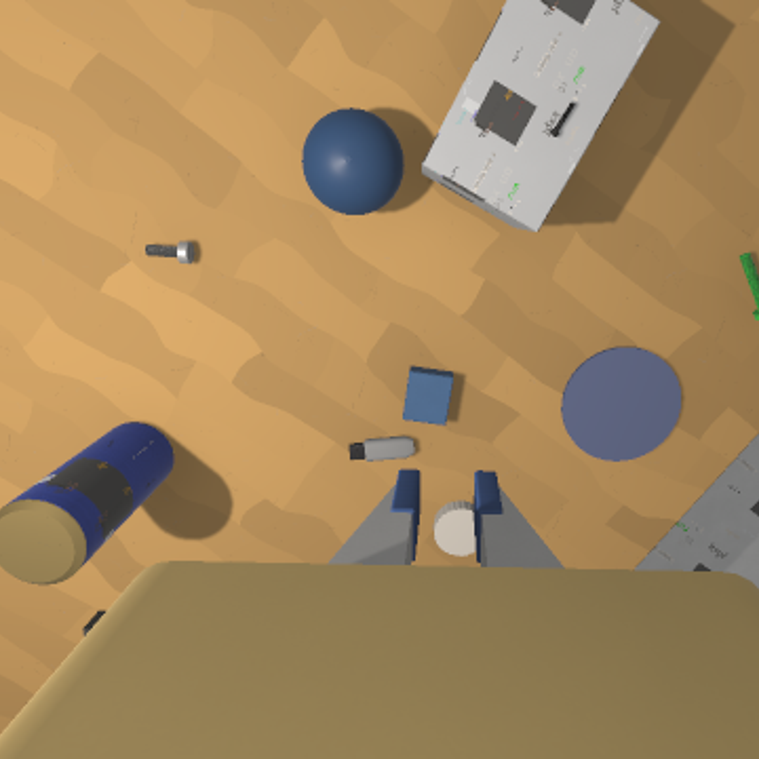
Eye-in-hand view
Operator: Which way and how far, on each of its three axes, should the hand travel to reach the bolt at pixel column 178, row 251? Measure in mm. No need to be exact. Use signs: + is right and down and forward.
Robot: (-183, -53, 250)
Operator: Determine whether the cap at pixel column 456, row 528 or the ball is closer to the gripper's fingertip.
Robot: ball
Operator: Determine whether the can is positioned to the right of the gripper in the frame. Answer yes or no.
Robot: no
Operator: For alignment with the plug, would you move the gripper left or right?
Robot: left
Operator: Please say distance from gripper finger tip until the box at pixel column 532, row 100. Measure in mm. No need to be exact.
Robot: 232
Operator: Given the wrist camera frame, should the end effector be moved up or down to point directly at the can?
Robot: down
